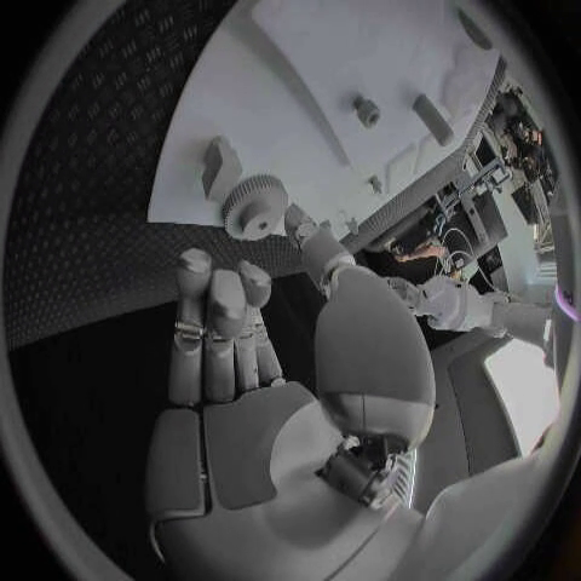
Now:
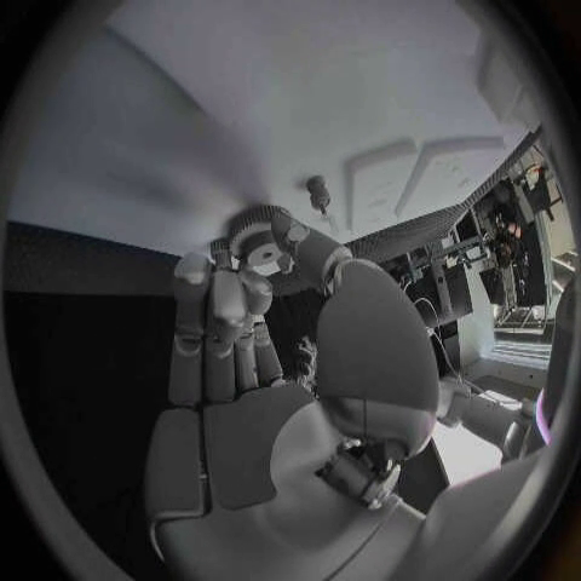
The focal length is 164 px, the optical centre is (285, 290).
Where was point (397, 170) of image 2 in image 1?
[411, 157]
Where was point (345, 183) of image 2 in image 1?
[387, 172]
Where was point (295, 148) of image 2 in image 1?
[369, 167]
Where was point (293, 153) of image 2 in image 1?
[368, 169]
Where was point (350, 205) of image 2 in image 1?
[389, 181]
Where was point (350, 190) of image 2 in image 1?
[389, 174]
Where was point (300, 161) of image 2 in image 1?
[369, 171]
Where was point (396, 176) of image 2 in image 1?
[411, 159]
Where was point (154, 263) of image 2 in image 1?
[279, 247]
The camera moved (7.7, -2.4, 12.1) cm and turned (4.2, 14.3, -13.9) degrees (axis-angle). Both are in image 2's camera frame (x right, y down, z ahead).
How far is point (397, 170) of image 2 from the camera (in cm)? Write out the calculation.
Same point in image 1: (411, 157)
Lens distortion: too large to triangulate
Estimated depth ~ 9.4 cm
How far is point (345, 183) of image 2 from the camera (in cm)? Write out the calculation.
Same point in image 1: (387, 172)
Lens distortion: too large to triangulate
Estimated depth ~ 11.2 cm
